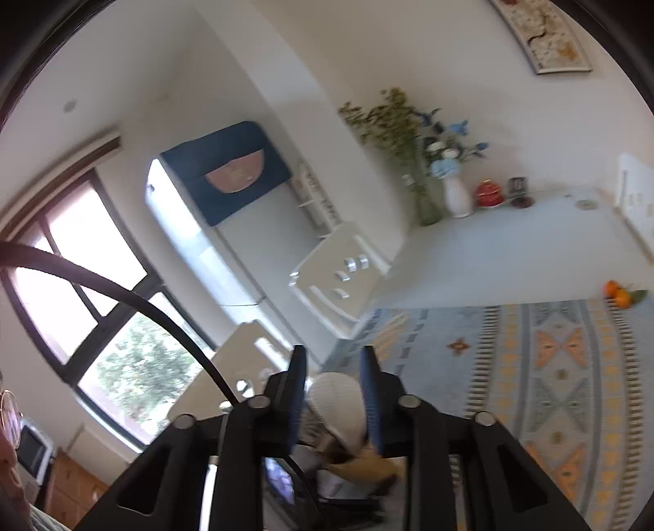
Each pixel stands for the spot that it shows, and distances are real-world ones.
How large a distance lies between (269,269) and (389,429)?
1.136 metres

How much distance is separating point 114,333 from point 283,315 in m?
1.151

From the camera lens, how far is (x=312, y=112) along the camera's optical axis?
0.741 meters

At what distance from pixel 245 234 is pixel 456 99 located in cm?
101.9

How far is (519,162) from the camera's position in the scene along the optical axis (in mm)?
611

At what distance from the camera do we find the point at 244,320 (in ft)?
4.504

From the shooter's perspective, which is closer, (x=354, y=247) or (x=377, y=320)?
(x=377, y=320)

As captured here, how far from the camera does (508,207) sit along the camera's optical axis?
2.240ft

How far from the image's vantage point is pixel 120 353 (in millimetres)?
1230

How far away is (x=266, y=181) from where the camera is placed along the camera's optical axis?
1.122 meters

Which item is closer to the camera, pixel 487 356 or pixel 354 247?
pixel 487 356

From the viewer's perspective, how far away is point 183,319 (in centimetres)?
153.2

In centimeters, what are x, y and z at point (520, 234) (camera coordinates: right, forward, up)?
(54.6, 55.1, 15.9)

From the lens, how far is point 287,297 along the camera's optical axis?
1.220 metres

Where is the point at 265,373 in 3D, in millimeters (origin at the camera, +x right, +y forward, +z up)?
(-160, 603, -212)

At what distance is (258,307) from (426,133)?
101.1cm

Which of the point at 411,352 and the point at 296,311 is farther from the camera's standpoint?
the point at 296,311

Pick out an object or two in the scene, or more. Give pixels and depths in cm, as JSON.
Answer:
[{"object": "holder", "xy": [368, 462], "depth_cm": 22.0}]
